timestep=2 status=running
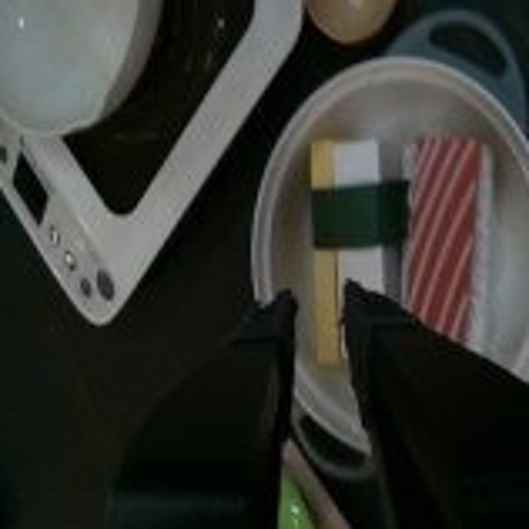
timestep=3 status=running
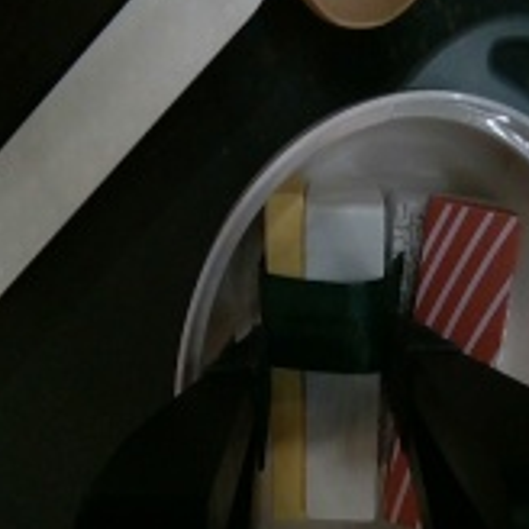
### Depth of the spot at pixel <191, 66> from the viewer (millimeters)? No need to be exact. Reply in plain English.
The camera is 147 millimetres from the spot at pixel <191, 66>.

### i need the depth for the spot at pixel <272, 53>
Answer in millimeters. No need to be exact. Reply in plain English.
170 millimetres or so.

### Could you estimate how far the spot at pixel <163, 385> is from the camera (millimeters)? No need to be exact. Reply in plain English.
Estimated at 184 millimetres.

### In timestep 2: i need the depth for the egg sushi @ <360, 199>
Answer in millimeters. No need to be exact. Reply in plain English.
Roughly 222 millimetres from the viewpoint.

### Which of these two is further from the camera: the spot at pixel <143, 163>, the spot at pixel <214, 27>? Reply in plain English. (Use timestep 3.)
The more distant is the spot at pixel <143, 163>.

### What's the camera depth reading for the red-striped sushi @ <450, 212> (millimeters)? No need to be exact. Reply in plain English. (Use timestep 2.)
I'd estimate 217 millimetres.

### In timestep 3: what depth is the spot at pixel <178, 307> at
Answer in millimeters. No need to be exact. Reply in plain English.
180 millimetres or so.

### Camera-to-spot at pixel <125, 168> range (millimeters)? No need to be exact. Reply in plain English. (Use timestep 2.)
Approximately 298 millimetres.

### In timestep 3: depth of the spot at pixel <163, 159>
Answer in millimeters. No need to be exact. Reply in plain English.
It's roughly 175 millimetres from the lens.

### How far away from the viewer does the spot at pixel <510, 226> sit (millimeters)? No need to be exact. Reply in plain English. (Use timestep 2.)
It's 215 millimetres away.

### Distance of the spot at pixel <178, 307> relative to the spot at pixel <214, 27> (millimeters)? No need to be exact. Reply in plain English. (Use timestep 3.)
Straight line: 72 millimetres.

